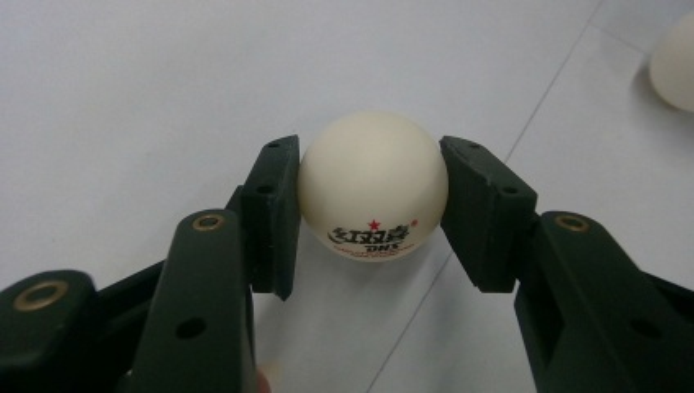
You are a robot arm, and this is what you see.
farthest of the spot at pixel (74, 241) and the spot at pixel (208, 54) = spot at pixel (208, 54)
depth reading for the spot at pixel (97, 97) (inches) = 5
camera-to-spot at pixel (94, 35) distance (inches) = 5
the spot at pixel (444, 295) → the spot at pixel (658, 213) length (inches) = 3
